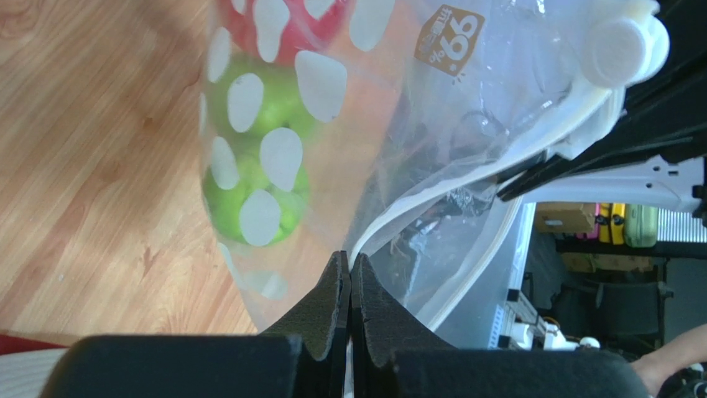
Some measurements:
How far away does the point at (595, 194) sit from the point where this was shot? ~43.0 centimetres
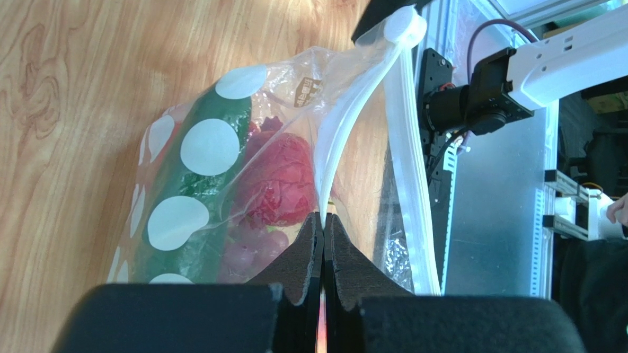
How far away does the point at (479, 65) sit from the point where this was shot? ~43.5 centimetres
